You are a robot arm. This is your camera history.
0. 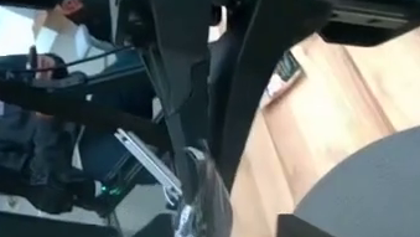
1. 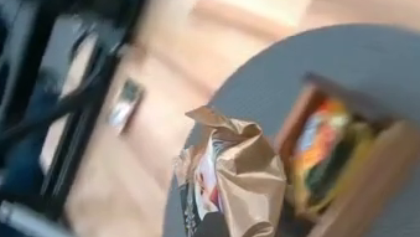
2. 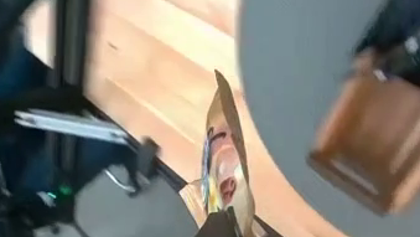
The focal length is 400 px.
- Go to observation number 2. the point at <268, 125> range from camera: 41 cm
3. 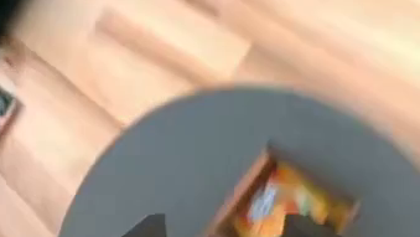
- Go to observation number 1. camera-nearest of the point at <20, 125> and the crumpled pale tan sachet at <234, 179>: The crumpled pale tan sachet at <234, 179>
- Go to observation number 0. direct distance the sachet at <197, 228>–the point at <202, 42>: 7 cm
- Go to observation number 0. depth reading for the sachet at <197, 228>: 11 cm
